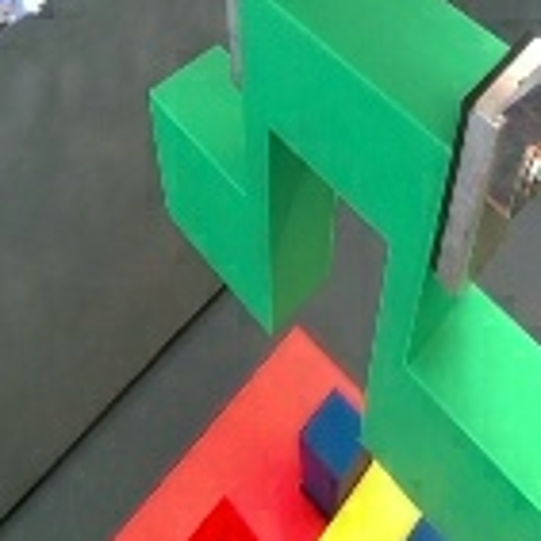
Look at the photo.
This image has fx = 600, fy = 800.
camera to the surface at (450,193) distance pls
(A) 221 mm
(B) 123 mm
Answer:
(B)
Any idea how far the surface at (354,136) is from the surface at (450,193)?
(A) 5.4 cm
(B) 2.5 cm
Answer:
(B)
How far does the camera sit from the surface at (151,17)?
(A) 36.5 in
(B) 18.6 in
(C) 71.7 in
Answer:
(B)
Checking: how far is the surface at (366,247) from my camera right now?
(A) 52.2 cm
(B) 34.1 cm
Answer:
(A)
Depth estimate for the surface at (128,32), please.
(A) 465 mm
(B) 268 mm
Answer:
(A)
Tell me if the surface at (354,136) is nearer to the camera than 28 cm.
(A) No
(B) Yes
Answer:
(B)
